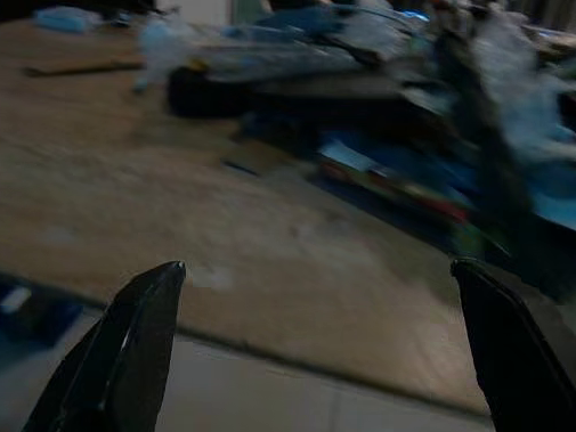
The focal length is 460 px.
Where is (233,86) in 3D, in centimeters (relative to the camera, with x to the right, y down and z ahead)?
(-5.3, -12.5, 44.6)

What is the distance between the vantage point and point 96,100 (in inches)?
19.28

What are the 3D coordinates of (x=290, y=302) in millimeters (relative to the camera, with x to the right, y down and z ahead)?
(1, 47, 252)

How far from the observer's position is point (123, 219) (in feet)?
1.003

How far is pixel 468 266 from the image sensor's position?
105 millimetres

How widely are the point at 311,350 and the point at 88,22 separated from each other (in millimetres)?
759

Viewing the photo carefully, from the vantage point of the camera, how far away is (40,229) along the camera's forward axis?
29.0 cm

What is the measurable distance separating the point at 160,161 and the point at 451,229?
23.3 cm

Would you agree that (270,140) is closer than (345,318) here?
No

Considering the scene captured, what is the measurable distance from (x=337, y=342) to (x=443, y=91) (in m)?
0.221

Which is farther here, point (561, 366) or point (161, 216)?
point (161, 216)

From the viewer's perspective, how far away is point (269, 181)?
368 millimetres

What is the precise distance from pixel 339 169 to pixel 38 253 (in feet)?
0.699

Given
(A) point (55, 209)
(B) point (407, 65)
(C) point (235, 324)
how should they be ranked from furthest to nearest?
1. (B) point (407, 65)
2. (A) point (55, 209)
3. (C) point (235, 324)

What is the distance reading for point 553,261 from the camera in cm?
27.5

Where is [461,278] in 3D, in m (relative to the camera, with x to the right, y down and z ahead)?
(0.040, 0.014, 0.108)

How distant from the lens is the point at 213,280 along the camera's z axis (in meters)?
0.262

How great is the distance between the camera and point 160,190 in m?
0.342

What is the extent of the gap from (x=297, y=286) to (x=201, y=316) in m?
0.057

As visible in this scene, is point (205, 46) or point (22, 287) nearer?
point (22, 287)

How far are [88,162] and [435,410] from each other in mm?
307

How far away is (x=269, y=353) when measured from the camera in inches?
8.72

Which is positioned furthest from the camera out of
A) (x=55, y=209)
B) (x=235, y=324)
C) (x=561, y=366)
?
(x=55, y=209)
